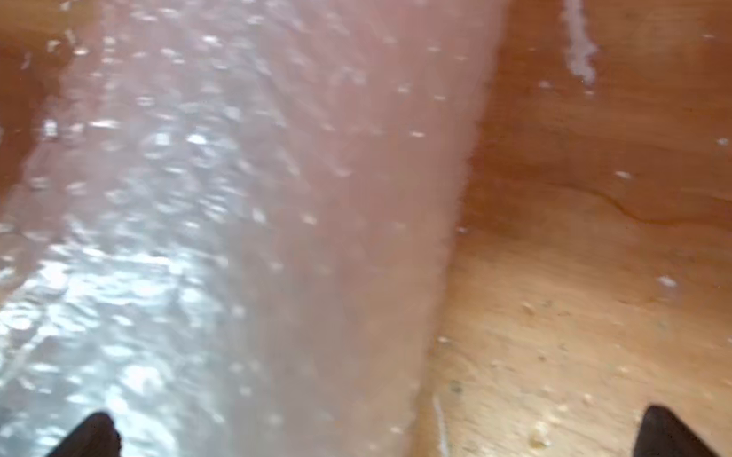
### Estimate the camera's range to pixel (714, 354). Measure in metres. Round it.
0.15

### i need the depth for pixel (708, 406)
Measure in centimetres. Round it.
16

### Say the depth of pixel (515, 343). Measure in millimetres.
176

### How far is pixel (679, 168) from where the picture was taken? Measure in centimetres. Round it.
15

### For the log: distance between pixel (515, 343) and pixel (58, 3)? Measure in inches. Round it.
9

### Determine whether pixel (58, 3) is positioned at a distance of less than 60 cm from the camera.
Yes.

